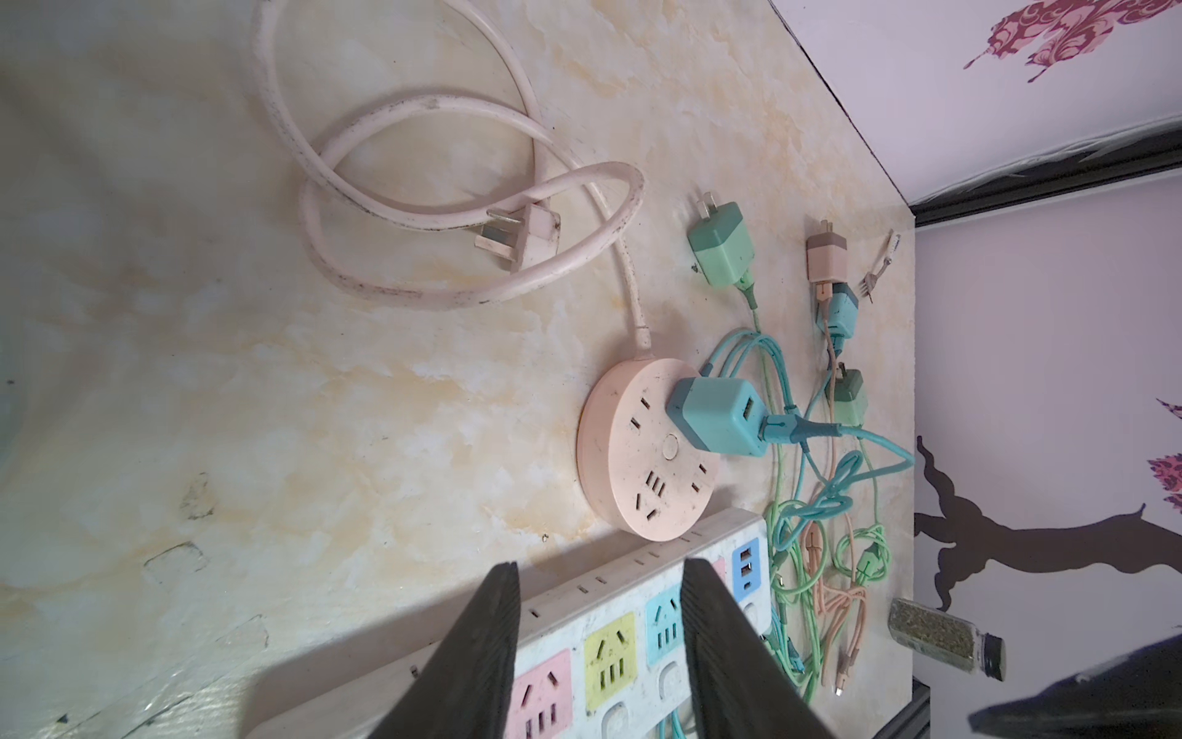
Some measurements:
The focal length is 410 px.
**From the camera's view, which of left or right makes the statement 'the teal cube plug lies to the ___ of the bottle at pixel (940, 634)' untrue?**
right

**Does the bottle at pixel (940, 634) appear somewhere other than right of the photo's centre?**
no

**Applying a synthetic depth-of-field filter focused right near the lens, which would lose less detail, the bottle at pixel (940, 634) or the teal cube plug?**
the teal cube plug

**If two balls were rolled at equal speed straight from the camera, one to the teal cube plug and one to the bottle at pixel (940, 634), which object would be hit first, the teal cube plug or the bottle at pixel (940, 634)?**
the teal cube plug

